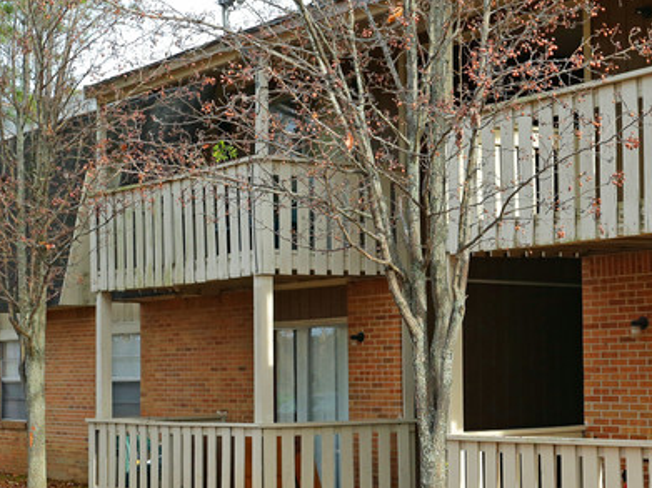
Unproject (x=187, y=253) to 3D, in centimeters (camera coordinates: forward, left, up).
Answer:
(1607, 169, -13)

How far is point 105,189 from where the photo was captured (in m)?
15.8

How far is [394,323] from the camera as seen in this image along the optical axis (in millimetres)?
15513

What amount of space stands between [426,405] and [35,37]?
7001 millimetres

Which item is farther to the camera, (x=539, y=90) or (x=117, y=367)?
(x=117, y=367)

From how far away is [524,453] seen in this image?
10937mm

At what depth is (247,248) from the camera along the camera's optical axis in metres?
14.9

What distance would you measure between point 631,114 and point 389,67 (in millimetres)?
2073

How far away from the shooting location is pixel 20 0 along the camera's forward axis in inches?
565

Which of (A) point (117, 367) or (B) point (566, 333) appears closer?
(B) point (566, 333)

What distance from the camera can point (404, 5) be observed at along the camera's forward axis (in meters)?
9.65

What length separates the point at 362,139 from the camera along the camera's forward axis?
9.38 metres

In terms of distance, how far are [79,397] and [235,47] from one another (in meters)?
11.9

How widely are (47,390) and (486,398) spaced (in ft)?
30.6

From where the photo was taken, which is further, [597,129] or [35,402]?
[35,402]

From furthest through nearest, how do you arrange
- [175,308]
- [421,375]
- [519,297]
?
[175,308] > [519,297] > [421,375]

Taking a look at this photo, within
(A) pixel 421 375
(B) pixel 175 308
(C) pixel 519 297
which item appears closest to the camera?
(A) pixel 421 375

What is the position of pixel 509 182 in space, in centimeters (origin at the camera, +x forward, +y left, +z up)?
(1161, -164, 55)

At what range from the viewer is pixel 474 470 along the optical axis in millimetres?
11369

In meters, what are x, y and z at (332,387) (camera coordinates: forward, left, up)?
(16.82, -0.09, -1.86)

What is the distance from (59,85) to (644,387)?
23.2 feet

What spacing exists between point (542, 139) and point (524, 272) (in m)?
4.61

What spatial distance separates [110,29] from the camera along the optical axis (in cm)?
1433
